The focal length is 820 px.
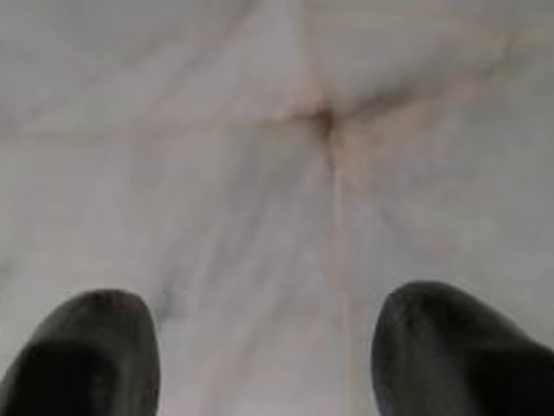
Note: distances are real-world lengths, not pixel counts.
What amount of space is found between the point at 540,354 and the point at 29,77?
798 millimetres

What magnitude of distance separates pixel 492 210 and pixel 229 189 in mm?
227

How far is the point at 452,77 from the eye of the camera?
2.366ft

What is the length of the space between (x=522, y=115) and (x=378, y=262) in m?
0.17

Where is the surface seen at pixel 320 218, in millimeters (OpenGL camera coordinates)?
(37, -10, -718)

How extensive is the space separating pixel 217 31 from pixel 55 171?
20.8 cm

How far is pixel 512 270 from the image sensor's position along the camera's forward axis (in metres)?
0.68

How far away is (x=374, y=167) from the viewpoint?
2.353ft

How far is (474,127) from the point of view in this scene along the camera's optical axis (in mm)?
708

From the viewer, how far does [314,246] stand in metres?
0.71

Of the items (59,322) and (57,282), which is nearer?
(59,322)

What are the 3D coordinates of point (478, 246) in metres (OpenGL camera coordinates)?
(0.166, -0.033, -0.688)

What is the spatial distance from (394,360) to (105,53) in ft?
2.46

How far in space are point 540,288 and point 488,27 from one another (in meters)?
0.23

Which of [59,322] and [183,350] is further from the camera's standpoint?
[183,350]

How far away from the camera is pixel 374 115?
727mm

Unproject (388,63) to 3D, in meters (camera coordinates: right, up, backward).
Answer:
(0.097, 0.126, -0.737)

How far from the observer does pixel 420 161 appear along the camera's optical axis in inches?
27.96

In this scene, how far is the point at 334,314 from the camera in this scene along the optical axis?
0.70m

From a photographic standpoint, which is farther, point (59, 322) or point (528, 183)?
point (528, 183)

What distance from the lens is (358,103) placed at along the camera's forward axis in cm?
73.3
